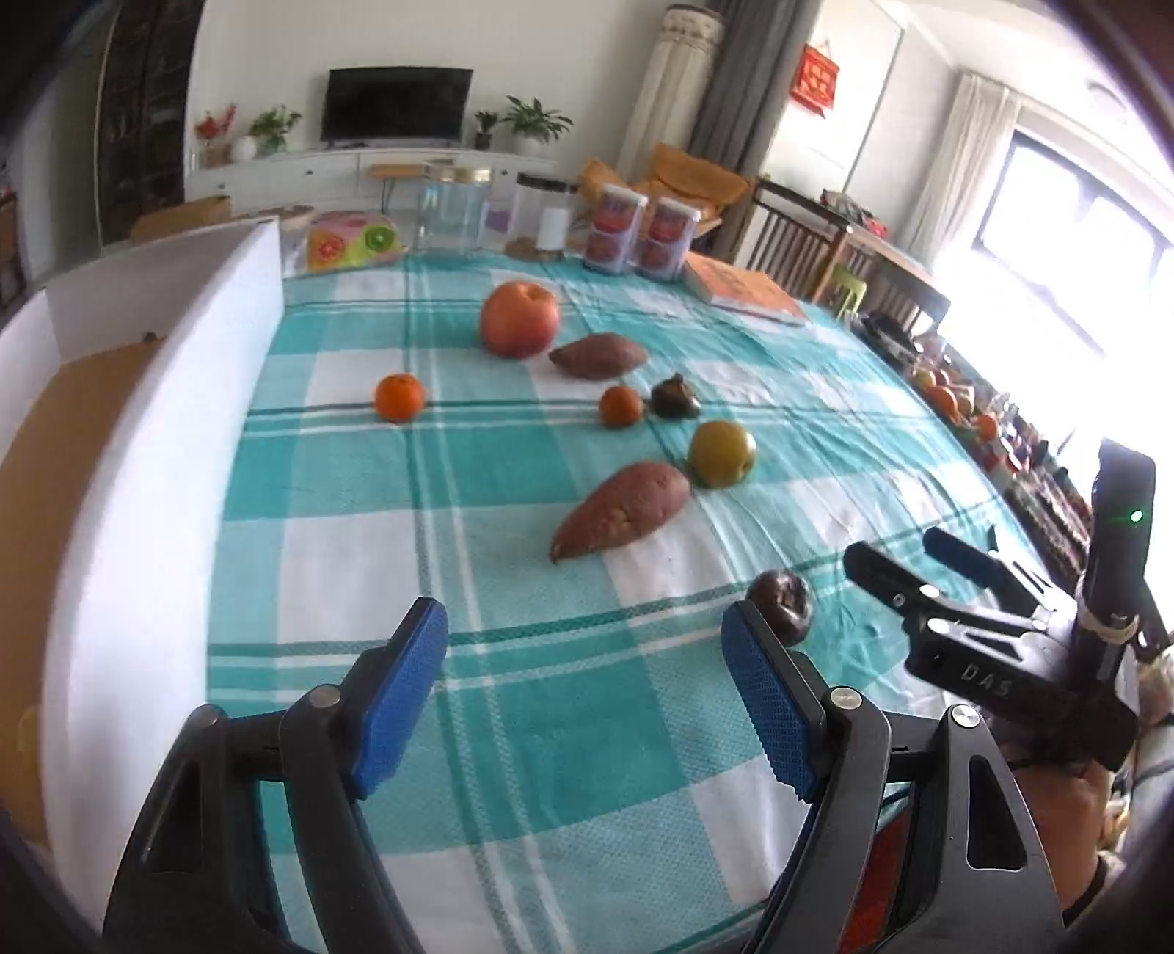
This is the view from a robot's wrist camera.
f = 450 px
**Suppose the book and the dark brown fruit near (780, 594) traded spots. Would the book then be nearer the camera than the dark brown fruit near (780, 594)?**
yes

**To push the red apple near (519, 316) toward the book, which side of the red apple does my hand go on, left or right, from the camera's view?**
left

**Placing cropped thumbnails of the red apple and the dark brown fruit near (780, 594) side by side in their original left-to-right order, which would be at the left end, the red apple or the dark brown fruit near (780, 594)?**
the red apple

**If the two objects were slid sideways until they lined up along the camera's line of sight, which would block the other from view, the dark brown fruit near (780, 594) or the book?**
the dark brown fruit

